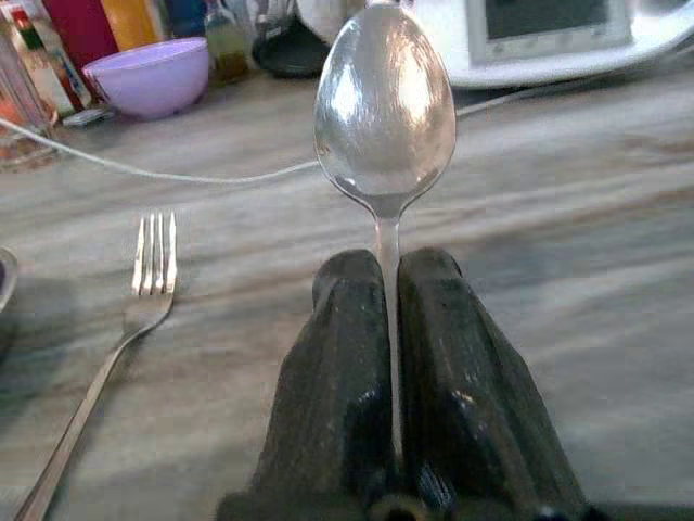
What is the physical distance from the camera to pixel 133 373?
16.7cm

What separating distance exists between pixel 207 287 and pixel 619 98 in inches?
12.67

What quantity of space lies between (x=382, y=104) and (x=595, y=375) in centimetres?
10.3

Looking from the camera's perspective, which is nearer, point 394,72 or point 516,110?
point 394,72

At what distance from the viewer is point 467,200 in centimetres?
23.4

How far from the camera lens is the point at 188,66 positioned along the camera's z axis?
46.9 centimetres

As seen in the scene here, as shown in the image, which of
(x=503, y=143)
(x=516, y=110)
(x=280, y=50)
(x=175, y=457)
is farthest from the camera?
(x=280, y=50)

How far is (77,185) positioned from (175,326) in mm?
244

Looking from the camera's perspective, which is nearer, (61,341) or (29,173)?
(61,341)

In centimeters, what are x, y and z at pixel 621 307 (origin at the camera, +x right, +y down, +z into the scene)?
(9.7, 1.8, 15.5)

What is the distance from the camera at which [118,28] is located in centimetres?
54.1

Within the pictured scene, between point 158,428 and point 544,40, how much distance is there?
1.178ft

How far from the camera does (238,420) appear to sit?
14.2 centimetres

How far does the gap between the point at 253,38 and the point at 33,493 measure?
1.858 ft

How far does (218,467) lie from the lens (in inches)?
5.12

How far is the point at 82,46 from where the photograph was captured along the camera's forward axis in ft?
1.785

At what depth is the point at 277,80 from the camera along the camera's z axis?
0.559 meters

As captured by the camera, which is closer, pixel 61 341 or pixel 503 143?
pixel 61 341

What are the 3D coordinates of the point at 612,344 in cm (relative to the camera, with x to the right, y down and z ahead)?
(8.6, 2.9, 14.2)

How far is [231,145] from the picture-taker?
37.4 centimetres

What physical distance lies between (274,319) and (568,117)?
260 mm

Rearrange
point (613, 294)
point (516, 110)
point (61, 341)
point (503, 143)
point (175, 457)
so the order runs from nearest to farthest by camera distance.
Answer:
point (175, 457) → point (613, 294) → point (61, 341) → point (503, 143) → point (516, 110)

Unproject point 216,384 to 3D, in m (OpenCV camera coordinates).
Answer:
(-0.047, 0.046, 0.156)
